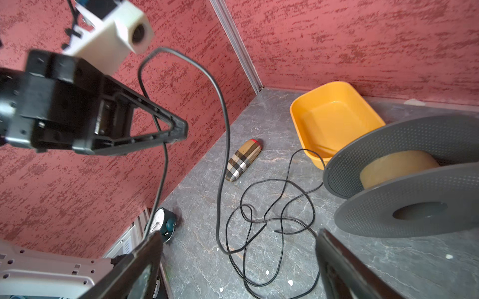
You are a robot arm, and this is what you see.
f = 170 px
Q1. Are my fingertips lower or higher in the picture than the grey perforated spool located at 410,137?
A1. lower

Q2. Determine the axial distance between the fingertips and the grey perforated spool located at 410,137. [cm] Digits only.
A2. 11.5

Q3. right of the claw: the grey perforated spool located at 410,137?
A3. yes

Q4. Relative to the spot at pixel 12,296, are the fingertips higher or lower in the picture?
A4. higher

